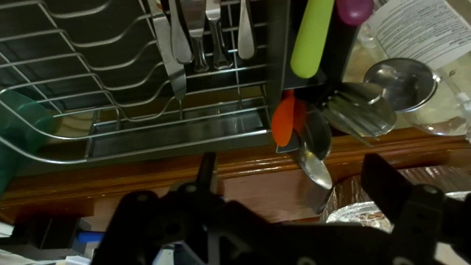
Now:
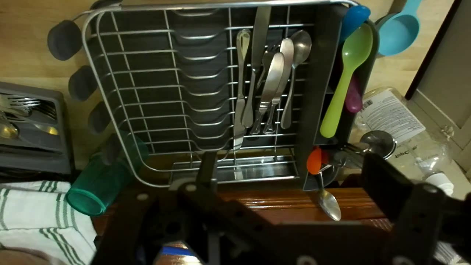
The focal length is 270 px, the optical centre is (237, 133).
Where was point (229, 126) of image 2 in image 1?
[157, 63]
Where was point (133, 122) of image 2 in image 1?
[2, 72]
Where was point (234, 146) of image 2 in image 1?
[176, 92]
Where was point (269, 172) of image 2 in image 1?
[233, 125]
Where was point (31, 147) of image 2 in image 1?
out of view
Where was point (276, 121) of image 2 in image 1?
[231, 48]
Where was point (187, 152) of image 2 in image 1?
[110, 107]
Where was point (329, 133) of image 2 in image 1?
[308, 71]
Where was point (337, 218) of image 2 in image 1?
[327, 185]
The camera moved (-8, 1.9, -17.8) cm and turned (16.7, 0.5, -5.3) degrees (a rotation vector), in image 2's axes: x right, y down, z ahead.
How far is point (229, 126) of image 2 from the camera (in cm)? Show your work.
In image 1: (157, 63)
Lens distortion: small
With the camera's turn undone = (157, 63) rotated by (-16.7, -0.5, 5.3) degrees = (160, 136)
Parallax in x = 160 - 229 = -69 px
Pixels from centre = 160 - 237 = -77 px
Depth = (focal length × move right - pixels from centre × move ahead) / parallax = (270 × (-8) - (-77) × (-17.8)) / (-69) = (-2160 - 1370.6) / (-69) = -3530.6 / (-69) = 51.2 cm
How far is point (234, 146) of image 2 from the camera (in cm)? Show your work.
In image 1: (176, 92)
Lens distortion: small
With the camera's turn undone = (176, 92) rotated by (-16.7, -0.5, 5.3) degrees = (174, 166)
Parallax in x = 174 - 234 = -60 px
Pixels from centre = 174 - 237 = -63 px
Depth = (focal length × move right - pixels from centre × move ahead) / parallax = (270 × (-8) - (-63) × (-17.8)) / (-60) = (-2160 - 1121.4) / (-60) = -3281.4 / (-60) = 54.7 cm
